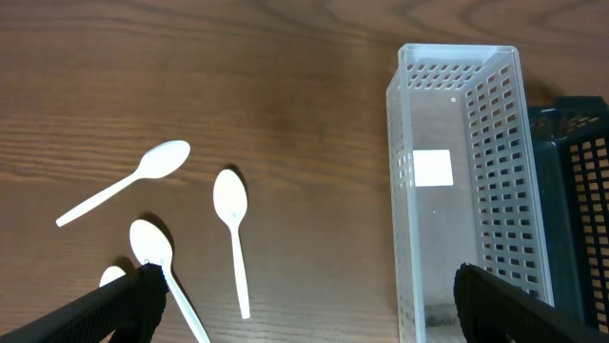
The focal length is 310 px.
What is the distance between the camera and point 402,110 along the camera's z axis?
310 mm

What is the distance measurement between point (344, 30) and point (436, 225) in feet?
0.913

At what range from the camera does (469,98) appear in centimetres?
38.8

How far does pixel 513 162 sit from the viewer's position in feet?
1.036

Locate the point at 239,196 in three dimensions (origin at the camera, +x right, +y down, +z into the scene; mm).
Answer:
(-79, 29, 360)

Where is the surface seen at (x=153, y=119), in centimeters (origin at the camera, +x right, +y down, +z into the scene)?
(-18.8, -6.4, 37.7)

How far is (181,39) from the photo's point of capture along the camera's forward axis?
0.396m

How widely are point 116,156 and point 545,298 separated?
1.548ft

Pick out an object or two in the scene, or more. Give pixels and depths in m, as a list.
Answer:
- white label (433, 167): 0.386 m

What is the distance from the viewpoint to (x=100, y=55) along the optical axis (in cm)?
38.6

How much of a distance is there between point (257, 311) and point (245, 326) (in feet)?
0.067

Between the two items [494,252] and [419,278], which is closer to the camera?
[419,278]

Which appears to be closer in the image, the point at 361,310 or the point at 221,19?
the point at 361,310

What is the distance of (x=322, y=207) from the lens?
14.64 inches

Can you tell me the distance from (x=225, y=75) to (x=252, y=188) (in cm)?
14.8

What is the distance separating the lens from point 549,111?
0.325 m

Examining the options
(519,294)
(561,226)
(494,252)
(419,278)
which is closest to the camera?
(519,294)

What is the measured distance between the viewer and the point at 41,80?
14.82 inches
